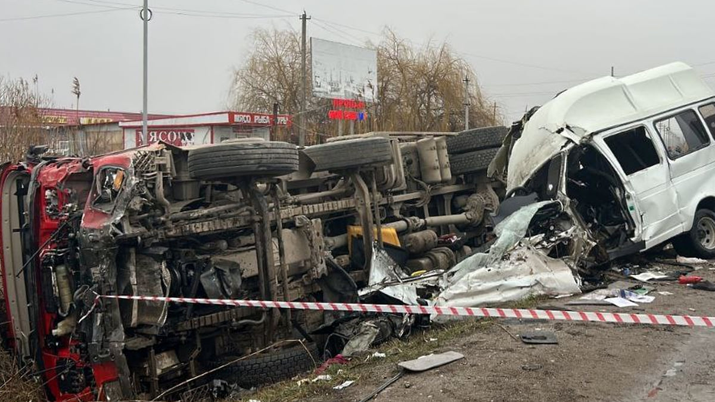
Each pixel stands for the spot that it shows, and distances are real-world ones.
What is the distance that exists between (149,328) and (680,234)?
636cm

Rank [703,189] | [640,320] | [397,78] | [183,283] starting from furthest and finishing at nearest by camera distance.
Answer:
1. [397,78]
2. [703,189]
3. [183,283]
4. [640,320]

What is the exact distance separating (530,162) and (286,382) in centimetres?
446

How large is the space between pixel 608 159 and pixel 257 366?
4.56 meters

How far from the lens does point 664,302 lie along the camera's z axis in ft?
19.0

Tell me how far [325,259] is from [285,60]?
29.4m

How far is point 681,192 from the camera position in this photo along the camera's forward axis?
7574 mm

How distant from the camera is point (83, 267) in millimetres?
4594

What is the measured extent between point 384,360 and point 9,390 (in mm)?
2887

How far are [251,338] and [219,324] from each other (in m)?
0.36

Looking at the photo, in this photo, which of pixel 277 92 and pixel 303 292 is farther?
pixel 277 92

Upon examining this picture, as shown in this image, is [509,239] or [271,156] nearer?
[271,156]

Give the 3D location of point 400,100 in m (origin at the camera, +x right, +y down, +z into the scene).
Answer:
(2.14, -5.07, 32.06)

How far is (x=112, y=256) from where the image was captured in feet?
15.0

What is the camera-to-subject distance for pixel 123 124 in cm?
3503

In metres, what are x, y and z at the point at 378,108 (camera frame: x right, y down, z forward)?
(1.07, -4.69, 32.34)

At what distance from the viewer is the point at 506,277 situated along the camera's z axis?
621cm

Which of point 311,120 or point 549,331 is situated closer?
point 549,331

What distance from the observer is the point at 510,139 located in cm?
838

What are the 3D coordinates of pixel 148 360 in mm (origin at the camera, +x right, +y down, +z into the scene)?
(-1558, 1188, 4738)

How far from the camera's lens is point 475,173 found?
8625 mm

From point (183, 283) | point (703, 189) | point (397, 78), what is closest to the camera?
point (183, 283)

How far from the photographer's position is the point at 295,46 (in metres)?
34.2
